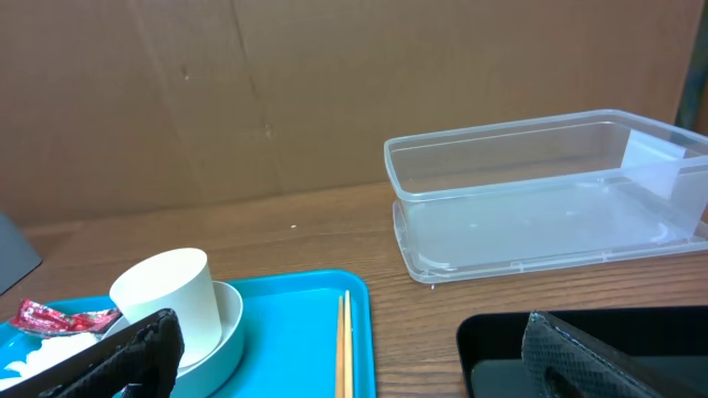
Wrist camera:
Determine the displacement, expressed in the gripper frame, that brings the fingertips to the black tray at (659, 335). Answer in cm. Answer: Go 22.1 centimeters right, 12.5 centimeters down and 12.1 centimeters forward.
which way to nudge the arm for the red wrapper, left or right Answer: Left, judging by the image.
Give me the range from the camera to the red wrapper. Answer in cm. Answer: It's 36.8 centimeters away.
